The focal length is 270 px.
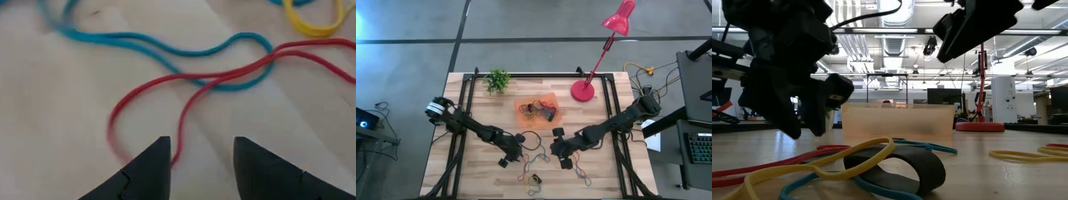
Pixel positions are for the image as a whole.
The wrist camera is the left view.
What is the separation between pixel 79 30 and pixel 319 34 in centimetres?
13.2

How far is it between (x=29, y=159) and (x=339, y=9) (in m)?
0.183

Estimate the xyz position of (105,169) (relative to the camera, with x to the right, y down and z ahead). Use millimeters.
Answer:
(-32, 31, 120)

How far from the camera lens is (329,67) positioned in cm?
14.3

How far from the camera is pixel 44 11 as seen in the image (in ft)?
0.494

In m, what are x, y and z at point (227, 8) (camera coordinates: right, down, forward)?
(0.029, -0.053, 0.157)

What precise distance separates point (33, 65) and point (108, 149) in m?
0.060

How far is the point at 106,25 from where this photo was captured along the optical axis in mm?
149

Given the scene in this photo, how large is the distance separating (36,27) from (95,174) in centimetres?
8.7

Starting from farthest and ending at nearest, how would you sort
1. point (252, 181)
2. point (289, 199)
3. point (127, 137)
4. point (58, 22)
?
point (58, 22) → point (127, 137) → point (252, 181) → point (289, 199)

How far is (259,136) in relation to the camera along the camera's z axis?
0.129 meters

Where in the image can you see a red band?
[244,73]

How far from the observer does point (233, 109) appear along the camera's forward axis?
13.4 cm

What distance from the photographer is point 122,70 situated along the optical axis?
139 mm

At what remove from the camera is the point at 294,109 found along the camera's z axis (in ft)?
0.442

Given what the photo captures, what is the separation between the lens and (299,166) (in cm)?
12.4

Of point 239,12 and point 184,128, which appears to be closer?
point 184,128

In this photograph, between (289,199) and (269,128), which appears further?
(269,128)
